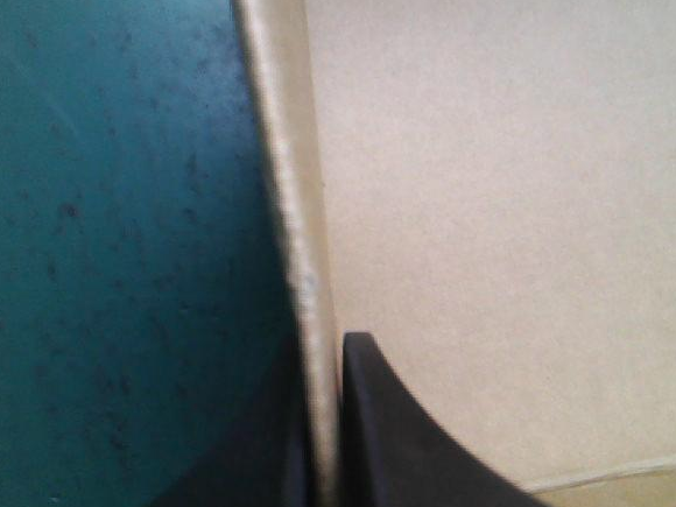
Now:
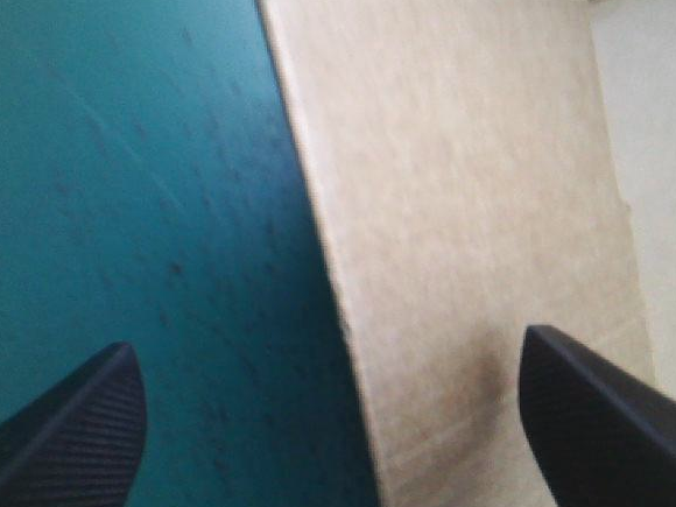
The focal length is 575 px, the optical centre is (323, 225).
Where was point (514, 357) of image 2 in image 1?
moved
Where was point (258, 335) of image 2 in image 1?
[170, 292]
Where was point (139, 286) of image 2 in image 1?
[23, 229]
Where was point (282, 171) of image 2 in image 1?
[208, 100]
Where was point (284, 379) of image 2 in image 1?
[200, 344]
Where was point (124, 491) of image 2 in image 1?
on the gripper
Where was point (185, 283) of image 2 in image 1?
[83, 228]
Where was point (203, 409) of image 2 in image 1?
[99, 379]
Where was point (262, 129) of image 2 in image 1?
[185, 48]
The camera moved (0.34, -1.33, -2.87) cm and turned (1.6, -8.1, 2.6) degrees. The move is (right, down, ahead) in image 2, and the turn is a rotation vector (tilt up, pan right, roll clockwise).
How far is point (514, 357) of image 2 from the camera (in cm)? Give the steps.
Same point in image 1: it moved, so can't triangulate
Estimated depth ~ 13.2 cm
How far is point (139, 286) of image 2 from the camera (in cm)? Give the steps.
Same point in image 1: (23, 229)
Lens distortion: small
With the camera's turn undone = (23, 229) rotated by (-1.6, 8.1, -2.6) degrees = (120, 255)
Disparity in y = 255 - 286 = -31 px
Pixels from centre = 255 - 225 = 30 px
Depth = (focal length * move down - pixels from centre * move ahead) / disparity = (575 * (-1.33) - 30 * (-2.87)) / (-31) = (-764.75 - (-86.1)) / (-31) = -678.65 / (-31) = 21.9 cm
